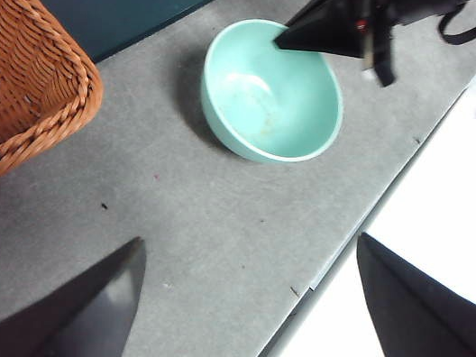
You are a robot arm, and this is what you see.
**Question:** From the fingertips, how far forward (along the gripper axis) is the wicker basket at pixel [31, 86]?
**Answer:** Approximately 18.6 centimetres.

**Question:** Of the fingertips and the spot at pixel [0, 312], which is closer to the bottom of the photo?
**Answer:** The spot at pixel [0, 312].

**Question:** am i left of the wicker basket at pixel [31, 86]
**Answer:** No.

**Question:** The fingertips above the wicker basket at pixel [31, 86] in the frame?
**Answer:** No.

